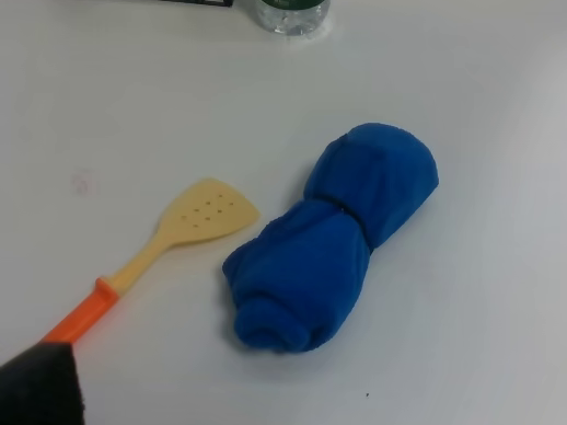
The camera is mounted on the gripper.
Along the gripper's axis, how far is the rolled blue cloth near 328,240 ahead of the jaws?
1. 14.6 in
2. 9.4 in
2
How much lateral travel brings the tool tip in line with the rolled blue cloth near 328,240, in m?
Left 0.014 m.
